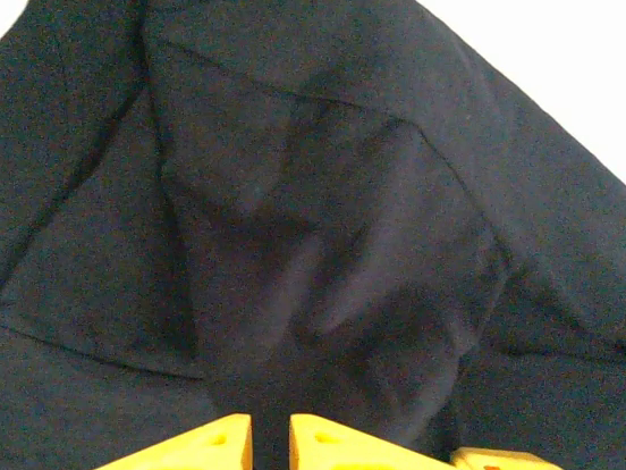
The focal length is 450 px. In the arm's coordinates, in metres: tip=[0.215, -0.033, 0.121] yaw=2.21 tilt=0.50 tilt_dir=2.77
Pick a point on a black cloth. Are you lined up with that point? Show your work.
Black cloth: at (271, 209)
Where the gripper would land: (166, 313)
Error right in the picture ~ 0.040 m
Error up in the picture ~ 0.042 m
Picture right, in the arm's axes = (cos(yaw), sin(yaw)) = (cos(2.21), sin(2.21)) = (-0.597, 0.803)
Picture up, in the arm's axes = (-sin(yaw), cos(yaw)) = (-0.803, -0.597)
Move = error right * picture right + error up * picture up = 0.040 * (-0.597, 0.803) + 0.042 * (-0.803, -0.597) = (-0.058, 0.007) m
Target = tip + move = (0.215, -0.033) + (-0.058, 0.007) = (0.157, -0.026) m
Length of the move = sqrt((-0.058)**2 + 0.007**2) = 0.058 m
Lined up (within 0.02 m)? 0.058 >= 0.02, so no
